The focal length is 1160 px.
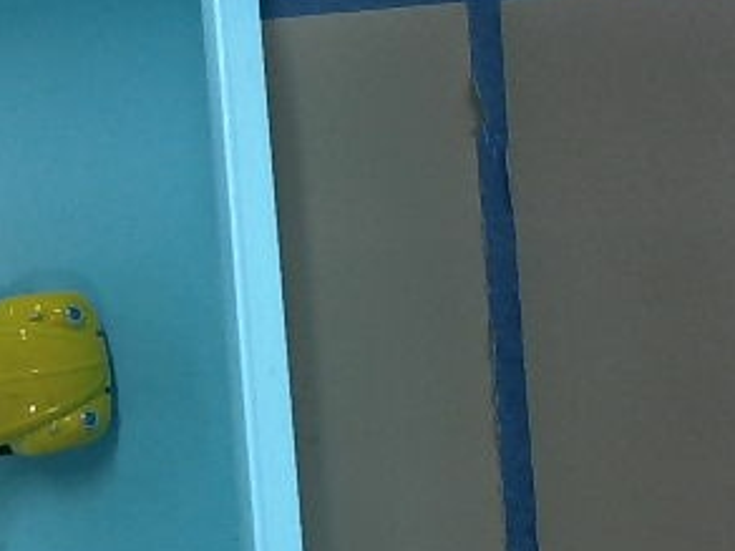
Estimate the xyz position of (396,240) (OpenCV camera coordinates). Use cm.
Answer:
(0.9, -1.1, 36.7)

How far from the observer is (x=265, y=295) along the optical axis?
1.093 feet

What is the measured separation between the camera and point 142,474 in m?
0.37

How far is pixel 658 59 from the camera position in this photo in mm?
359

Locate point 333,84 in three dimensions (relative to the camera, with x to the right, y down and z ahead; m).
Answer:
(-0.011, -0.061, 0.369)

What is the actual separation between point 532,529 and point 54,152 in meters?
0.19

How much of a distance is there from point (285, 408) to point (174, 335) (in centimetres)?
4.6

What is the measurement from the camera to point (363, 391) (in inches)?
14.47

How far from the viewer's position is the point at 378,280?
0.37 m

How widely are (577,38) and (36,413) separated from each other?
202mm

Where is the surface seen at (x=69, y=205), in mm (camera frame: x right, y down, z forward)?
(-95, -23, 376)

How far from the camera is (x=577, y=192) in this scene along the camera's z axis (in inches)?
14.22

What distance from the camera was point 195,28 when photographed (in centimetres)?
37.2

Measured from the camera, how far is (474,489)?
14.31 inches

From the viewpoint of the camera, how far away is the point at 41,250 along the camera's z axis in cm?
37.7

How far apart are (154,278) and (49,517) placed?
3.28 inches

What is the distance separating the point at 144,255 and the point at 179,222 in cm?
1.5

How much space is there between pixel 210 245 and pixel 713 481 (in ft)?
0.57
